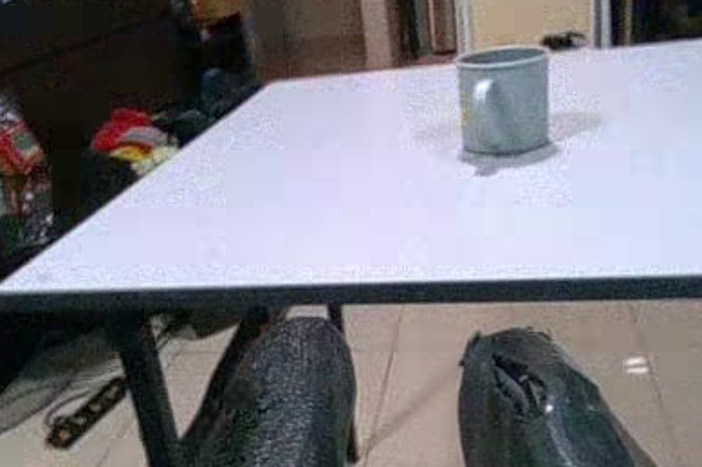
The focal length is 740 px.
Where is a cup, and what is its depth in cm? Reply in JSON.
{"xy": [504, 82], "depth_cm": 60.5}
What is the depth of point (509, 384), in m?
0.081
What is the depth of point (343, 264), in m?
0.509
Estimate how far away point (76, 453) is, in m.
1.375
